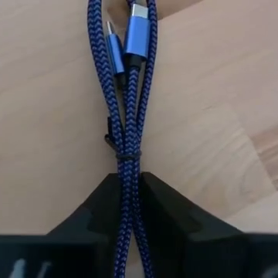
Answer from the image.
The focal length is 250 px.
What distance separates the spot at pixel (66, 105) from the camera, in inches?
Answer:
4 inches.
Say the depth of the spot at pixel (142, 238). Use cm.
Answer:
9 centimetres.
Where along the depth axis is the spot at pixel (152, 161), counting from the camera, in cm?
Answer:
11 centimetres.
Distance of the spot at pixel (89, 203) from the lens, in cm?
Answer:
7 centimetres.
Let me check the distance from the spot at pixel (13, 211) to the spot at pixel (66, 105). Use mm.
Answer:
49 millimetres.
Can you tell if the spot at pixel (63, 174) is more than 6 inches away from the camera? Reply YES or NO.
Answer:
NO.
